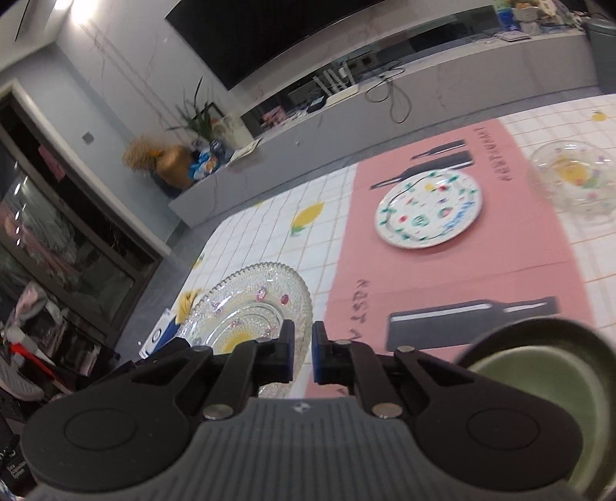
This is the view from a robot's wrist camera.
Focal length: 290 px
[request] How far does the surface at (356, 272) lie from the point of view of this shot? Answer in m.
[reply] From the viewpoint of this photo, the surface at (356, 272) is 0.35 m away.
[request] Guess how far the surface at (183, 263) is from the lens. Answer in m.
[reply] Looking through the camera, the surface at (183, 263) is about 1.94 m away.
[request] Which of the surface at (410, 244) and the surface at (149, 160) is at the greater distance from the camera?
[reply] Of the surface at (410, 244) and the surface at (149, 160), the more remote from the camera is the surface at (149, 160).
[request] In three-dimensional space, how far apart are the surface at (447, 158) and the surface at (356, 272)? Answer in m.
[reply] The distance of the surface at (447, 158) from the surface at (356, 272) is about 0.23 m.
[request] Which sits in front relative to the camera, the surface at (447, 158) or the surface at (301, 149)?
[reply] Depth-wise, of the surface at (447, 158) and the surface at (301, 149), the nearer is the surface at (447, 158).
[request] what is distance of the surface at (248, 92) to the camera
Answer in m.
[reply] The surface at (248, 92) is at a depth of 1.56 m.
